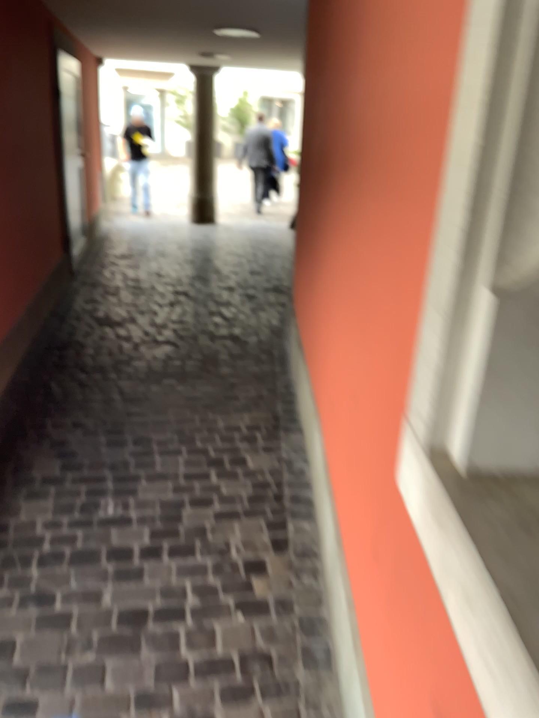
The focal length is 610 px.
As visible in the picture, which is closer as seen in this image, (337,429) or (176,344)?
(337,429)

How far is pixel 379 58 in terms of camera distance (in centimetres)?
151

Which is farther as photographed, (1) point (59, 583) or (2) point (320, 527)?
(2) point (320, 527)

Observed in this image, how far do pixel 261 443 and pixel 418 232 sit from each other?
184cm

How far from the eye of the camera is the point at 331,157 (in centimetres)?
250

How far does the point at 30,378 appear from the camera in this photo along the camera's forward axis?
325 cm

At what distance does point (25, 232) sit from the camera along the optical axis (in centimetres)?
359

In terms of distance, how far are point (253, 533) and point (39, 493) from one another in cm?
82

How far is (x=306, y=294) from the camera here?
2.85 meters

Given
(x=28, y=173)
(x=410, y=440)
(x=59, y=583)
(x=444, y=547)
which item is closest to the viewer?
(x=444, y=547)

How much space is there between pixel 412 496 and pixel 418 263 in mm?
366

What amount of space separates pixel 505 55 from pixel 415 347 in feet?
1.42

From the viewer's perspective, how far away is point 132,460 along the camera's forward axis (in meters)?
2.53

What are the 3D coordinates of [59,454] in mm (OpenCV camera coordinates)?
(-880, 400, 2549)

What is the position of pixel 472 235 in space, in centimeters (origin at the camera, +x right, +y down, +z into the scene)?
(28, -17, 83)

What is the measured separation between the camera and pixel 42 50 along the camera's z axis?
4034 millimetres

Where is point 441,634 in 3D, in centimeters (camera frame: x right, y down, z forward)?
(23, 37, 83)

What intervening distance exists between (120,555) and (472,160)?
5.41ft

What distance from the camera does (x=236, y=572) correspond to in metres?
1.93

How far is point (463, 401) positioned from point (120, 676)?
4.00 ft

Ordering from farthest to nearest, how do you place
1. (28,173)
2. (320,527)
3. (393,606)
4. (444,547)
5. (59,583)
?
(28,173)
(320,527)
(59,583)
(393,606)
(444,547)

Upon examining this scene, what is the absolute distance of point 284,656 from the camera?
5.36 ft

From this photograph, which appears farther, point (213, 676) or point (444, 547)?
point (213, 676)
